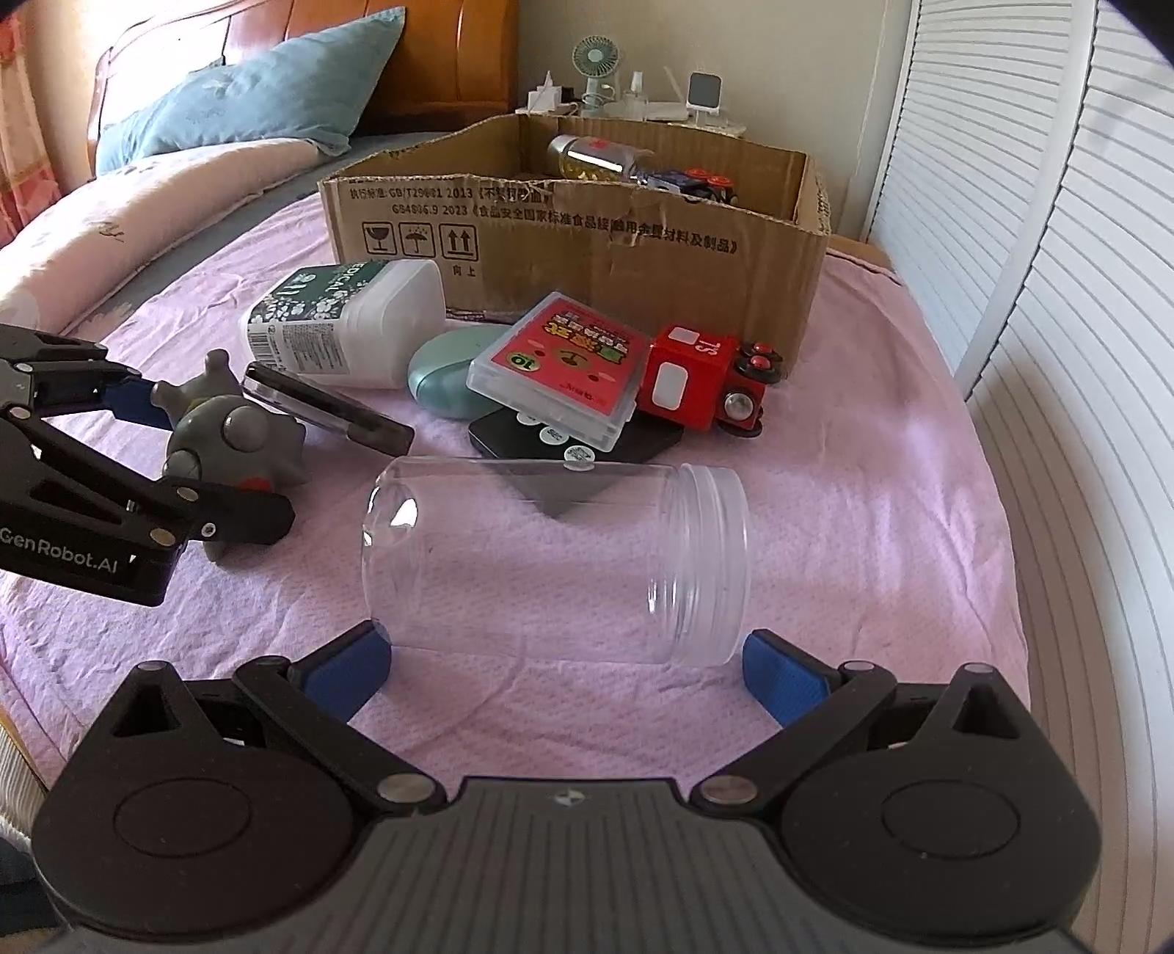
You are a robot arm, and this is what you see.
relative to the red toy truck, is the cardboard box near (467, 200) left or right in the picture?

Left.

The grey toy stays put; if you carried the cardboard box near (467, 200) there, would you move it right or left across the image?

Left.

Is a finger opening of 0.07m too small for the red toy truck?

Nope.

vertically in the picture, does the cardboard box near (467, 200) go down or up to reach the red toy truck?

Down.

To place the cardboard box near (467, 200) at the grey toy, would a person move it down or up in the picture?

Down.

